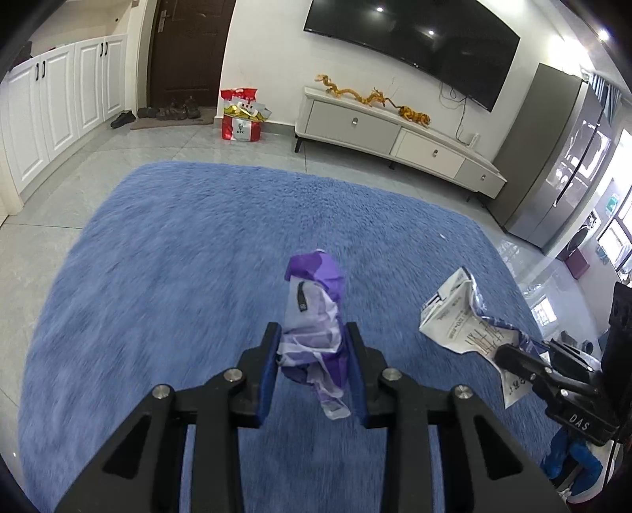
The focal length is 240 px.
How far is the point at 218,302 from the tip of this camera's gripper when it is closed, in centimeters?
8.2

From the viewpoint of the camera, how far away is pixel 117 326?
134mm

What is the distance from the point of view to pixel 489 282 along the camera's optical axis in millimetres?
271

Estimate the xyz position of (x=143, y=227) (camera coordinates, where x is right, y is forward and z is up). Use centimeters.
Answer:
(-16.7, 19.6, 3.8)

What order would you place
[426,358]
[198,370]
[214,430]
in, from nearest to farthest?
[214,430], [198,370], [426,358]

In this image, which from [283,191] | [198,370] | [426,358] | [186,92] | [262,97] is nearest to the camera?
[198,370]

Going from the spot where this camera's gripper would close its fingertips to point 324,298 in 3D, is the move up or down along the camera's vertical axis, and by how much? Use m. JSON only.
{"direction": "up", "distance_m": 0.021}

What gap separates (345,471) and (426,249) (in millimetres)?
254

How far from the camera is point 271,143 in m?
1.459

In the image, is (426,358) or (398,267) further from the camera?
(398,267)

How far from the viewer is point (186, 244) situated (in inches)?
7.74

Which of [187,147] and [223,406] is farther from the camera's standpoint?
[187,147]

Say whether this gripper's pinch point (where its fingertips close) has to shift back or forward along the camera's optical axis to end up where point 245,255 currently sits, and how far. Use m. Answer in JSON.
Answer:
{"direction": "forward", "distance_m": 0.075}

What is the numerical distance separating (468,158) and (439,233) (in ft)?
5.582

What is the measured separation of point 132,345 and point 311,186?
264 millimetres

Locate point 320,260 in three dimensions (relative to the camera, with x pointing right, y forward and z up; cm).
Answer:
(0.4, 12.4, 0.3)

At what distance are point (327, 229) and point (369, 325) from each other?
4.33 inches

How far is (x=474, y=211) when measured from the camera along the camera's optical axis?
1.651 m

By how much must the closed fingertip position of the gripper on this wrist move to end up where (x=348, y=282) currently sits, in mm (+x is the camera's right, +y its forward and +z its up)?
(33, 84, 21)

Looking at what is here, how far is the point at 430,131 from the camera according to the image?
1383 millimetres

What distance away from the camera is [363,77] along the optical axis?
1247mm

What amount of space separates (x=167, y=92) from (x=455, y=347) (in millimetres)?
2750

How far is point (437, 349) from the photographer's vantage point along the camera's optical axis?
0.189 m

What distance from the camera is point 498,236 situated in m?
1.529

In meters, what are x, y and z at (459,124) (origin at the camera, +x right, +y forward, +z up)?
(1.216, 1.467, 1.170)

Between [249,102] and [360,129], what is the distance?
0.723 m

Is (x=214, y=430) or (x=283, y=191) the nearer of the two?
(x=214, y=430)
